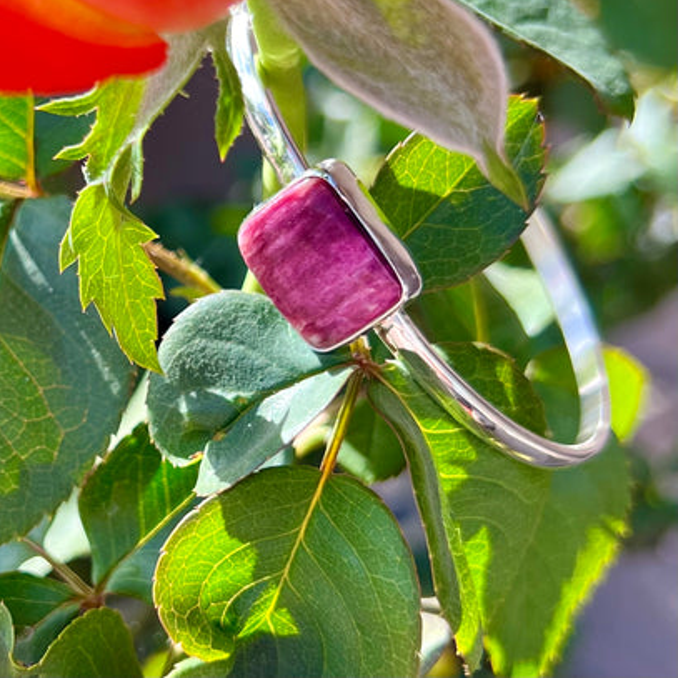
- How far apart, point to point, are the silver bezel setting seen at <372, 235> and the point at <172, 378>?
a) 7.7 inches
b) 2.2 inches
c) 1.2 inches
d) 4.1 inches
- c) 1.2 inches
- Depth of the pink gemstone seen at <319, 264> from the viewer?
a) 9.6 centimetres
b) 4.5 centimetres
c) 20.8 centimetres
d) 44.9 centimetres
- c) 20.8 centimetres
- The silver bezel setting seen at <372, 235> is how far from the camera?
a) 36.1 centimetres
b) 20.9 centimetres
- b) 20.9 centimetres
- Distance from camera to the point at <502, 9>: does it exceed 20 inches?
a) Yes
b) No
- b) No
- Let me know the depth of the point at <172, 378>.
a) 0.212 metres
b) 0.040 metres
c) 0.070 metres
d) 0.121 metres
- a) 0.212 metres
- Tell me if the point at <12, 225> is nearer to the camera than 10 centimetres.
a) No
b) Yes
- a) No
